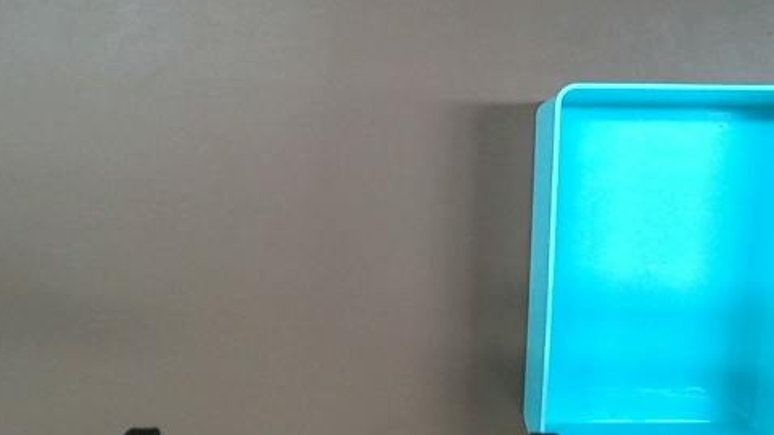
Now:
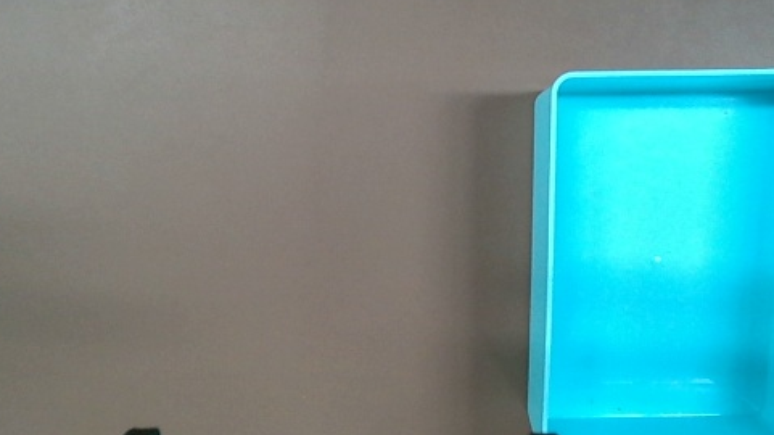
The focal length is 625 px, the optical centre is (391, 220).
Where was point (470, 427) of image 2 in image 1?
[467, 431]
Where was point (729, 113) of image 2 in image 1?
[724, 127]
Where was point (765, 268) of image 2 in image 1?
[756, 279]
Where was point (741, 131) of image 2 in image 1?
[735, 145]
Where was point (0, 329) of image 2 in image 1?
[1, 326]
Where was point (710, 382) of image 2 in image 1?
[701, 390]
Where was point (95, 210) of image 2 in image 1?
[101, 209]
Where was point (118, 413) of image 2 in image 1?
[116, 412]
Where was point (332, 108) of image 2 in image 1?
[338, 114]
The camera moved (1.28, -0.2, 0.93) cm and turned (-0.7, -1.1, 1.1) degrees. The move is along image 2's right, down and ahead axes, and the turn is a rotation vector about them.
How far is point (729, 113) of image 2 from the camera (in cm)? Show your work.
Match in image 1: (724, 127)
Lens distortion: small
Without the rotation = (724, 127) rotated by (0.7, 1.1, -1.1) degrees = (738, 112)
Parallax in x = 738 − 729 = 9 px, too small to triangulate
Depth by eye ≈ 53.4 cm
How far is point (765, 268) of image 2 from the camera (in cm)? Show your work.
Match in image 1: (756, 279)
Lens distortion: small
Without the rotation = (756, 279) rotated by (0.7, 1.1, -1.1) degrees = (773, 265)
Parallax in x = 773 − 765 = 8 px, too small to triangulate
Depth by eye ≈ 55.3 cm
